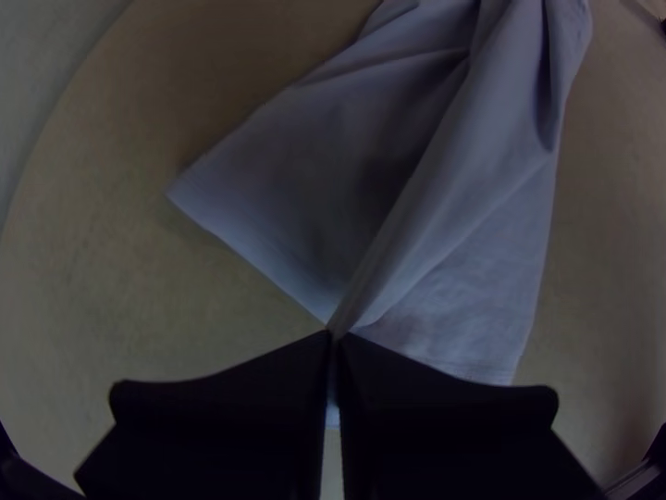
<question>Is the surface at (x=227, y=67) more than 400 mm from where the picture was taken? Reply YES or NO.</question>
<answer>NO</answer>
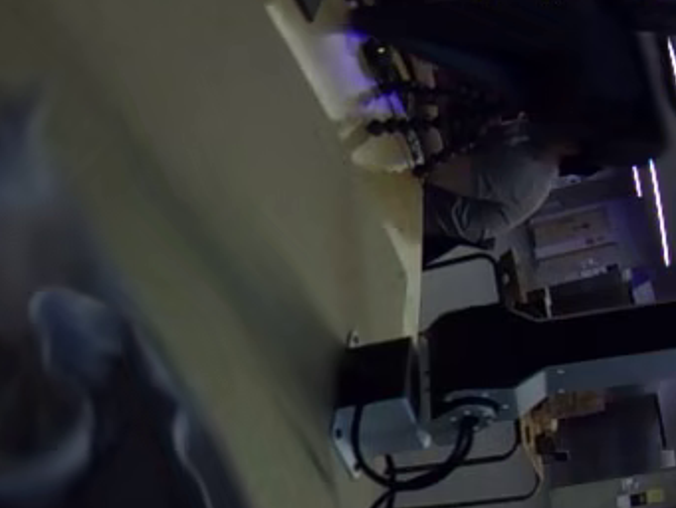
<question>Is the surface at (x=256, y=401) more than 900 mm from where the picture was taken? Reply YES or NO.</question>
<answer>NO</answer>
